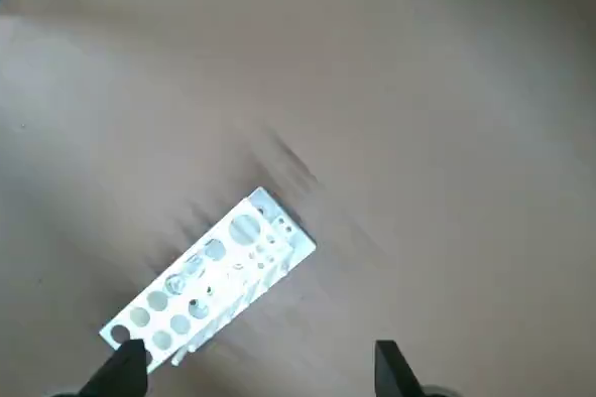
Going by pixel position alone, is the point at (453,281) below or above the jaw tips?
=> Above.
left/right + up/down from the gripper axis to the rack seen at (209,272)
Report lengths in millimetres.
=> Left by 67 mm / down by 35 mm.
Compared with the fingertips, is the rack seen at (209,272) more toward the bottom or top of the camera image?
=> Top.
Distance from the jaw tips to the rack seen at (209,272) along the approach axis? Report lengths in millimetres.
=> 227 mm.
